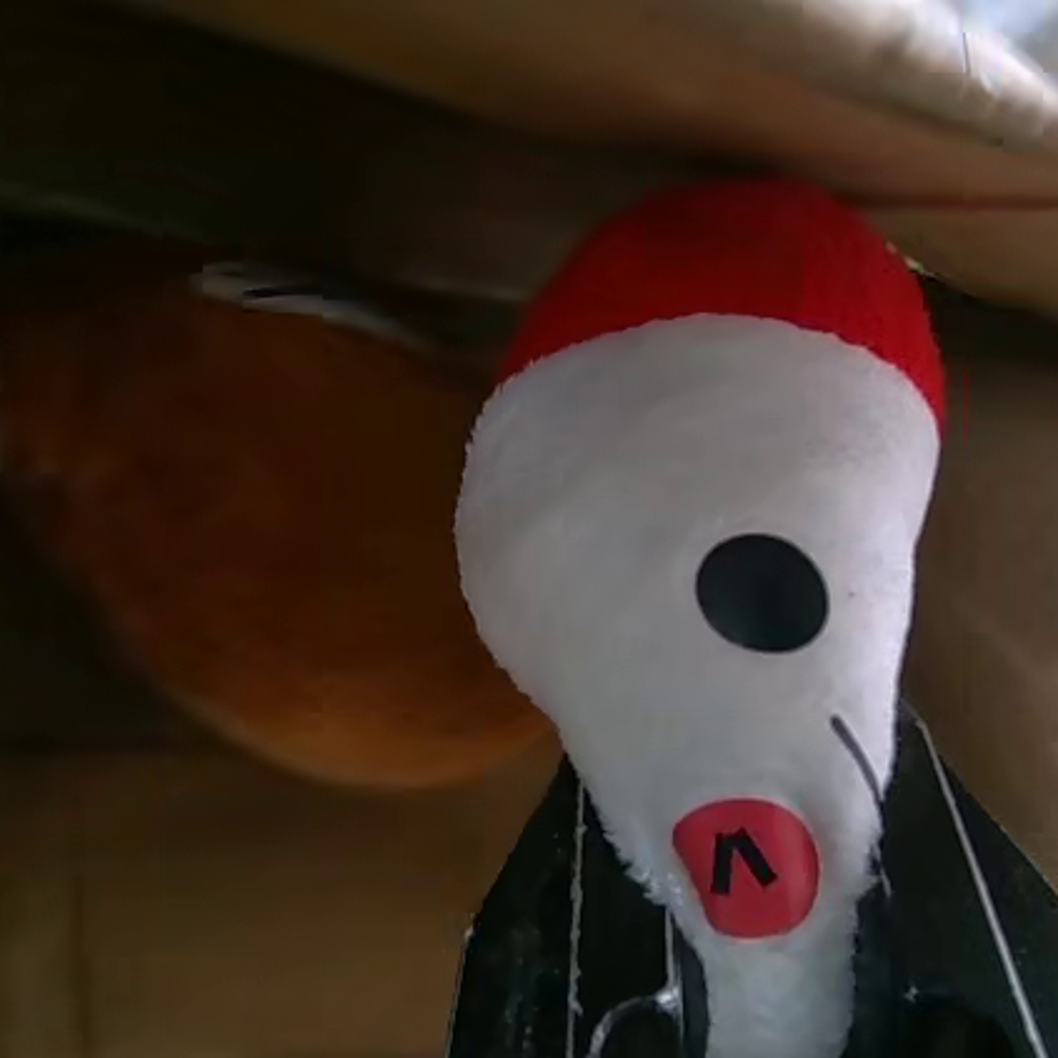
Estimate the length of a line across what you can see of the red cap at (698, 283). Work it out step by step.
Real size ≈ 3.0 cm
Edge pixels: (558, 270), (924, 306)
Apparent size = √((924 − 558)² + (306 − 270)²) = 368 px
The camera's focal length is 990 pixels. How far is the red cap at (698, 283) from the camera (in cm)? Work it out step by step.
Depth = focal length × real size ÷ apparent size = 990 × 3.0 ÷ 368 = 8.1 cm
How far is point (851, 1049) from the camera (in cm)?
6.3
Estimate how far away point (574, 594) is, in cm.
7.0
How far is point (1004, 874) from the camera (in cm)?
6.5
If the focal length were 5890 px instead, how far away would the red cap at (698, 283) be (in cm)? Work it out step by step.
Depth = focal length × real size ÷ apparent size = 5890 × 3.0 ÷ 368 = 48.0 cm
